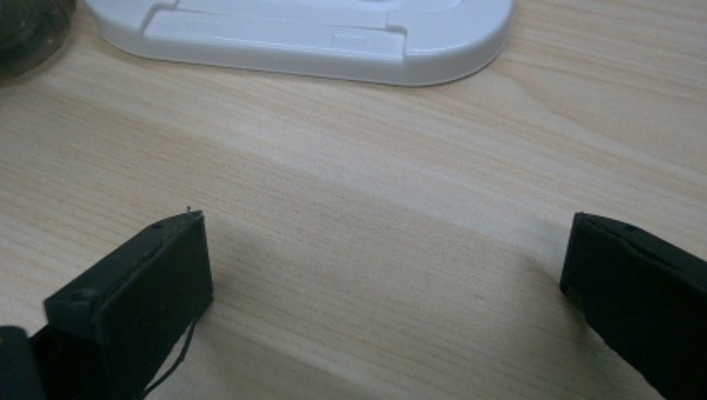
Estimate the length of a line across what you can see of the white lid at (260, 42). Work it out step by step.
Physical size: about 14.6 cm
Edges: (112, 42), (504, 42)
Size in pixels = 504 - 112 = 392 px
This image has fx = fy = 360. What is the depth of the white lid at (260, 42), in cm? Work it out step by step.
Distance from the camera = focal length * physical size / size in pixels = 360 * 14.6 / 392 = 13.4 cm
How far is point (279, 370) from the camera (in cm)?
8.9
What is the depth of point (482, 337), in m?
0.092
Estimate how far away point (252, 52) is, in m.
0.127
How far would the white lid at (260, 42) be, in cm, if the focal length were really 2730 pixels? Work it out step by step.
Distance from the camera = focal length * physical size / size in pixels = 2730 * 14.6 / 392 = 101.7 cm
